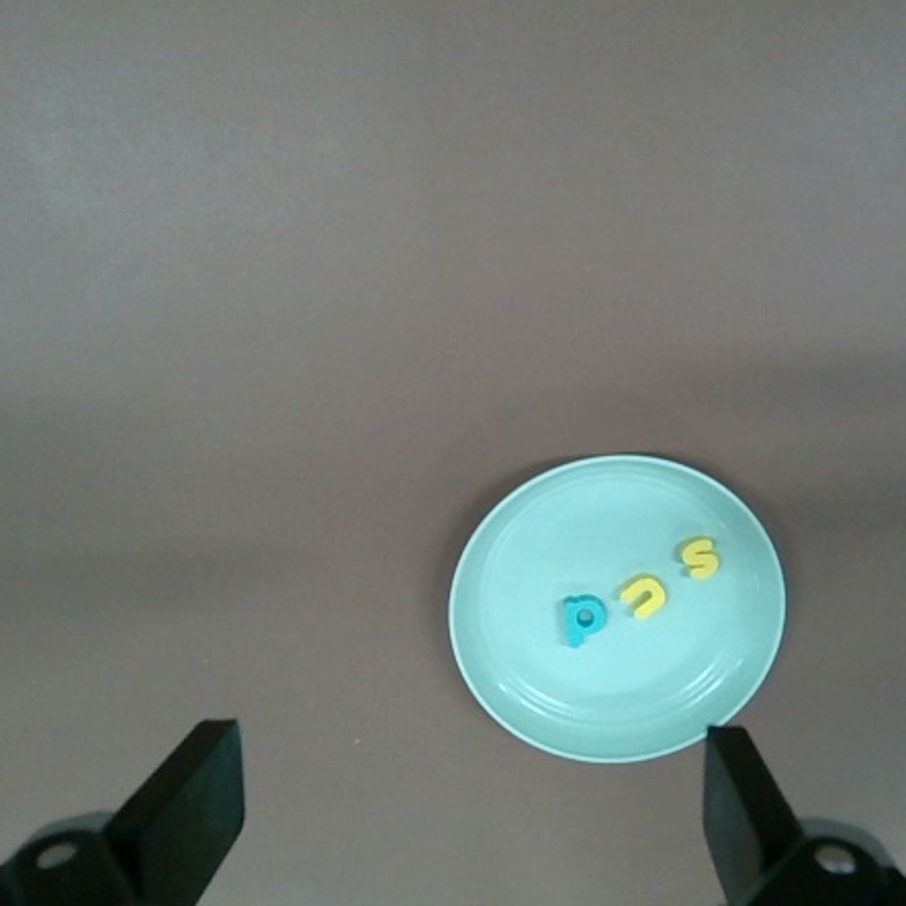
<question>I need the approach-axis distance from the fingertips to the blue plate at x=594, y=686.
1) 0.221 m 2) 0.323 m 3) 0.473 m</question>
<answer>2</answer>
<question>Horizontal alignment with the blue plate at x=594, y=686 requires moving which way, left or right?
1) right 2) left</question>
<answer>1</answer>
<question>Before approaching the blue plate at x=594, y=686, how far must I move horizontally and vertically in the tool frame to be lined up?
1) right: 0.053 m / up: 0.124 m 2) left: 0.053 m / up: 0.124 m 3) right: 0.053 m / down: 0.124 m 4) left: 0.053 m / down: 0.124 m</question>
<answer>3</answer>
